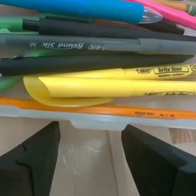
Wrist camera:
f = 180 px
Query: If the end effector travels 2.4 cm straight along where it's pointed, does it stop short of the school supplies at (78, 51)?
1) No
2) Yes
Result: 1
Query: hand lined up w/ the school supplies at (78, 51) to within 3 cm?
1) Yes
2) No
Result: 2
